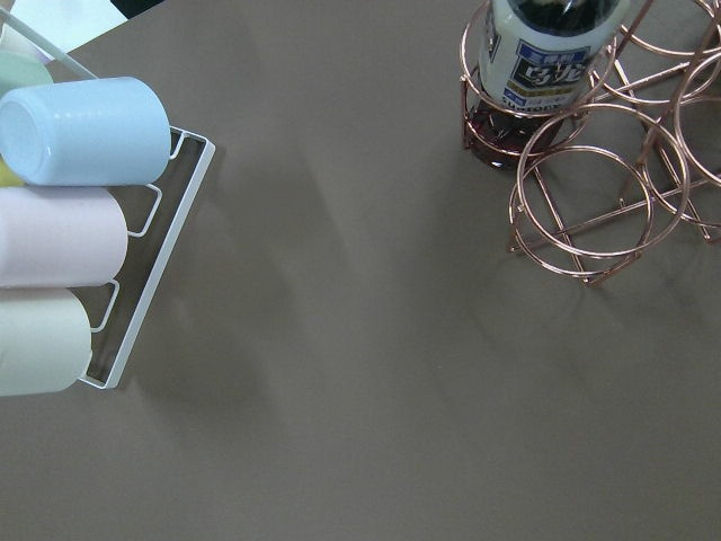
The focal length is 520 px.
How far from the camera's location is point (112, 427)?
0.430 meters

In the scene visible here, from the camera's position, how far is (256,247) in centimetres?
43.4

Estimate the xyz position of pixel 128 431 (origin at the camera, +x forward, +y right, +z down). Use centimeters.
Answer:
(42.7, -18.9, 12.8)

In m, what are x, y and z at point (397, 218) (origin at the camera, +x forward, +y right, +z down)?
(0.415, 0.029, -0.044)

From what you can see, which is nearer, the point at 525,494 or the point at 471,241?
the point at 525,494

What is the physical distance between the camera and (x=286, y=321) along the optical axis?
41.8 centimetres

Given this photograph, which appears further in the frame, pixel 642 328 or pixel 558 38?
pixel 642 328

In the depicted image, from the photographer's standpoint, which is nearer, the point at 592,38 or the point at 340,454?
the point at 592,38

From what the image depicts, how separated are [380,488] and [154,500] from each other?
0.180 m

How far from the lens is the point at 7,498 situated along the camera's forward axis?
43.7 cm

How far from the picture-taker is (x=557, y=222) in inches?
15.36

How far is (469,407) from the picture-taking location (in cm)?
38.1

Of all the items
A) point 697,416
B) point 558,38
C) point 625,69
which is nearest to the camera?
point 558,38

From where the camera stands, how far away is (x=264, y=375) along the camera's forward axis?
413 millimetres

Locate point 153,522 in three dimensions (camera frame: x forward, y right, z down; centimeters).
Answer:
(40.9, -16.2, 19.5)

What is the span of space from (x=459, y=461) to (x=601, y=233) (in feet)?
0.641

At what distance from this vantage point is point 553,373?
0.374 meters

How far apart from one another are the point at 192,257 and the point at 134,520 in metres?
0.214

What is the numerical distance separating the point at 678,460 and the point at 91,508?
1.446 feet

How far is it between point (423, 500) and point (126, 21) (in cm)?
50.1

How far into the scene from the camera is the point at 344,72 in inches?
17.56

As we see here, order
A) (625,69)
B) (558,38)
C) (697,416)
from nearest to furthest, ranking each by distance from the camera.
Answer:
(558,38)
(697,416)
(625,69)

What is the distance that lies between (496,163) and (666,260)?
0.456ft
